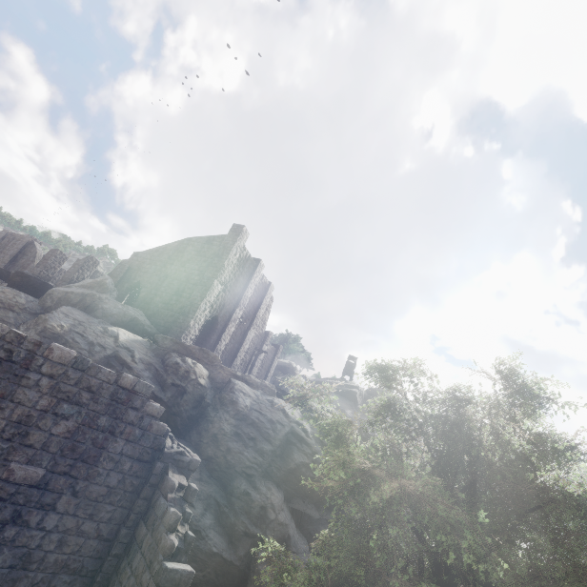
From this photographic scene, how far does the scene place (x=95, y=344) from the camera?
54.3 ft

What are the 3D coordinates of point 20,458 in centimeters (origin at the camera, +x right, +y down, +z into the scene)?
(-709, 430, 796)

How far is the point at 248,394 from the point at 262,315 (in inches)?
718

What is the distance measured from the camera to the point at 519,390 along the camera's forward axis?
6994mm

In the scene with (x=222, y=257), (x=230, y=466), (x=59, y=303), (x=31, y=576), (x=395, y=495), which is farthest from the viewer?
(x=222, y=257)

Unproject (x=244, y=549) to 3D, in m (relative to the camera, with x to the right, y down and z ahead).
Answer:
(-2.20, 11.40, 13.50)

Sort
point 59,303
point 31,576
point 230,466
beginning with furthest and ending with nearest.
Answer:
1. point 59,303
2. point 230,466
3. point 31,576

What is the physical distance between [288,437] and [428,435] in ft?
37.5

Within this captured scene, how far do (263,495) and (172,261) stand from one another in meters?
21.2

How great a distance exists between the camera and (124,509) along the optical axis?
918 cm

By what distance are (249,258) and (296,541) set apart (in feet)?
75.1

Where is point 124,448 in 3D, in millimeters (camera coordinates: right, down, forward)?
(-5205, 4768, 9393)

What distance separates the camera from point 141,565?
7.64 metres

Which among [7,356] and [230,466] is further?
[230,466]

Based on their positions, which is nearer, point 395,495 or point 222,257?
point 395,495

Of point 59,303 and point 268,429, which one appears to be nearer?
point 268,429

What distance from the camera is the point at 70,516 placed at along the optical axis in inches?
330

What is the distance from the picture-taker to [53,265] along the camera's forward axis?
32189 millimetres

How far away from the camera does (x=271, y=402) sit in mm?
19186

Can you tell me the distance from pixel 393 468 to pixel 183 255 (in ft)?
88.0

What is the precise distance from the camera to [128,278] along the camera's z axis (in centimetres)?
2850

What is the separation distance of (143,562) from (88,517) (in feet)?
7.48

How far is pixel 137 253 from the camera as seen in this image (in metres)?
30.0
